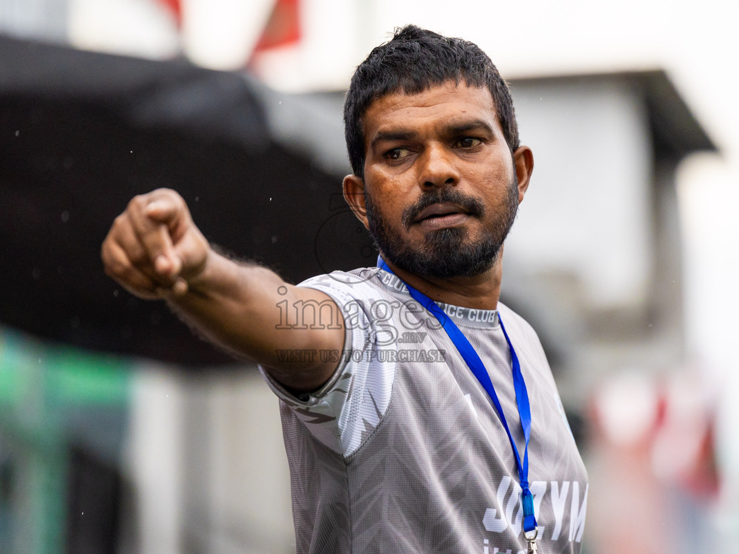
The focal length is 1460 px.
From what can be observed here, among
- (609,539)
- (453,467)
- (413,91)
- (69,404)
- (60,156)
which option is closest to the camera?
(453,467)

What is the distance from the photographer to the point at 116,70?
5616 mm

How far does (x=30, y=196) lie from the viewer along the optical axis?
218 inches

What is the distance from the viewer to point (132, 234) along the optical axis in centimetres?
166

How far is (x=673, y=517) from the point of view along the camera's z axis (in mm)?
9660

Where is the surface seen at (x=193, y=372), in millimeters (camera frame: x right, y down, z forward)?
(-1005, 546, 8353)

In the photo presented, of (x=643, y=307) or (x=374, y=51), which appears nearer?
(x=374, y=51)

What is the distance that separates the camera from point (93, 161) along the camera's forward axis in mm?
5744

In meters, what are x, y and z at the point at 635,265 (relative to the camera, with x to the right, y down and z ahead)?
(1.86, -0.08, 10.27)

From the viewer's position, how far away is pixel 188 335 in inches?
267

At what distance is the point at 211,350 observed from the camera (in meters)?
6.95

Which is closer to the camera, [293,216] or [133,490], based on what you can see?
[293,216]

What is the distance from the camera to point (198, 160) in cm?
588

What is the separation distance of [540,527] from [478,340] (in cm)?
41

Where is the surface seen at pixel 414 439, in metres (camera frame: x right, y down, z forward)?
(0.07, 0.26, 2.33)

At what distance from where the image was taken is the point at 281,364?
207cm

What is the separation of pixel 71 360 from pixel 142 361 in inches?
17.6

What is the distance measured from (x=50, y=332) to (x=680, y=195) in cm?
596

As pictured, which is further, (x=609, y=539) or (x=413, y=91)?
(x=609, y=539)

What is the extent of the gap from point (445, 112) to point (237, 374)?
594 cm

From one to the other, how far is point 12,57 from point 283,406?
3.17 m

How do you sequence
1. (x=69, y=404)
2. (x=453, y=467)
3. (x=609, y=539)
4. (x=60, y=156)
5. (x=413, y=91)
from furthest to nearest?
1. (x=609, y=539)
2. (x=69, y=404)
3. (x=60, y=156)
4. (x=413, y=91)
5. (x=453, y=467)

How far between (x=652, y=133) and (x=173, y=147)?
226 inches
